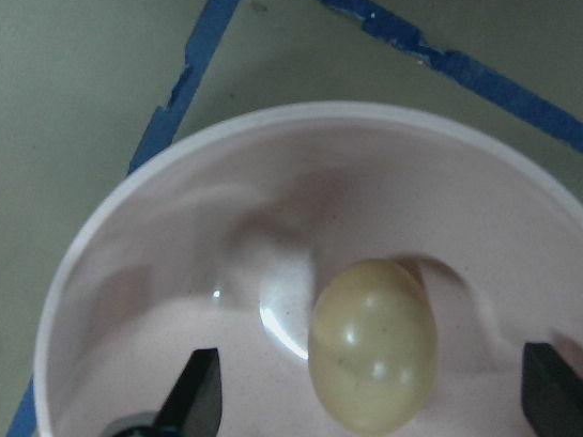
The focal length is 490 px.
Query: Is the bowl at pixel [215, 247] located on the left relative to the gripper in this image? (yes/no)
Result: Yes.
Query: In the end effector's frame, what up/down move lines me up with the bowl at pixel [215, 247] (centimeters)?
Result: The gripper's vertical error to the bowl at pixel [215, 247], expressed in its own frame, is 3.5 centimeters up.
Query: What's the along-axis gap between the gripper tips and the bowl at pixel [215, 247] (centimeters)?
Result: The forward distance from the fingertips along the tool axis to the bowl at pixel [215, 247] is 0.8 centimeters.
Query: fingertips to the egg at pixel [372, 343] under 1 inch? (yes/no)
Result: Yes.
